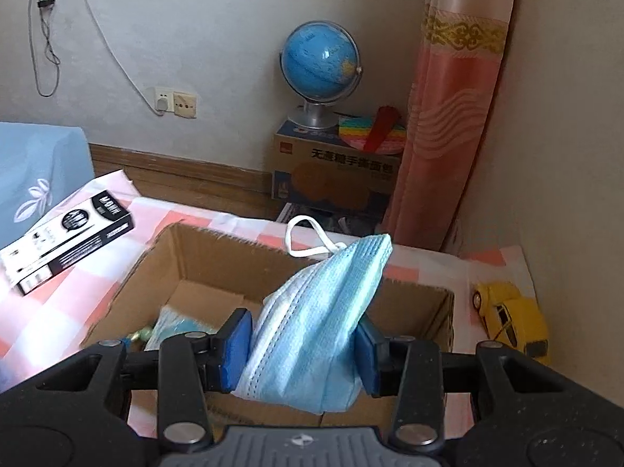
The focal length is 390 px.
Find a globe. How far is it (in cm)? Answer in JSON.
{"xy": [319, 58], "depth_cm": 88.7}
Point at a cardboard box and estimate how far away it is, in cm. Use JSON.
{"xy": [319, 173], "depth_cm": 102.9}
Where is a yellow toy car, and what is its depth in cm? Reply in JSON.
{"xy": [513, 320], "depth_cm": 29.4}
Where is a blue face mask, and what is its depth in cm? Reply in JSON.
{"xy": [299, 365], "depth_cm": 12.2}
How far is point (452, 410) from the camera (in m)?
0.266
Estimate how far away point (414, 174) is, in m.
0.772
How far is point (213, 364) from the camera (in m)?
0.097
